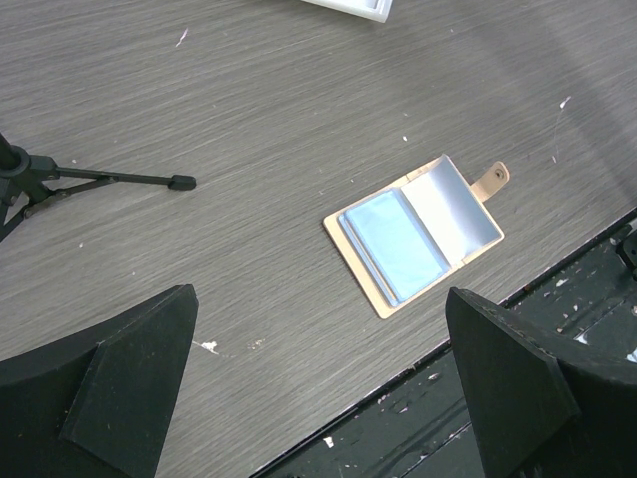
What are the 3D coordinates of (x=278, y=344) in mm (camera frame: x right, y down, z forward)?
(-33, 86, 352)

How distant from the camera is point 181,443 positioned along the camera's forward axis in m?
0.32

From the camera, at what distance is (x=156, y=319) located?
11.5cm

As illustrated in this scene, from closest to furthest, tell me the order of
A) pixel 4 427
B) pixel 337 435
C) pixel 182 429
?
pixel 4 427
pixel 182 429
pixel 337 435

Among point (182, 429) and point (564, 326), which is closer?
point (182, 429)

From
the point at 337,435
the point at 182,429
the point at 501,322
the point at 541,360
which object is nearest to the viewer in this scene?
the point at 541,360

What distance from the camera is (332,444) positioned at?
339 millimetres

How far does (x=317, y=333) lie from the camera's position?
36.3 centimetres

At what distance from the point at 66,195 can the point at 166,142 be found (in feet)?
0.30

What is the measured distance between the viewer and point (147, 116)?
0.39 metres

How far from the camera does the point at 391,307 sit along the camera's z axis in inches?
15.09

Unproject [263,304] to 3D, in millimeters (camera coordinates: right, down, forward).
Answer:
(-45, 54, 359)

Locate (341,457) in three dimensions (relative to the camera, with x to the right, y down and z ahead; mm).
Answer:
(18, 172, 337)

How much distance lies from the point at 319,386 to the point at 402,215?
169mm

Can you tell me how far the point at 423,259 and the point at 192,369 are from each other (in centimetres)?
21.7

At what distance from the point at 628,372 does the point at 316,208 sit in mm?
334

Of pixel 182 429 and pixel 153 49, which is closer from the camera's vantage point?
pixel 182 429

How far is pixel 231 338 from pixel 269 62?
27.1 cm

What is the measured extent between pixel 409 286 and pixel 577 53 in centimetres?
42.1

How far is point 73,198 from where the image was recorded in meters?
0.35

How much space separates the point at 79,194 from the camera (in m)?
0.35

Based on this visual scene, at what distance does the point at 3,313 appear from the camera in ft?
1.03

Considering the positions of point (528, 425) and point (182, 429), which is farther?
point (182, 429)
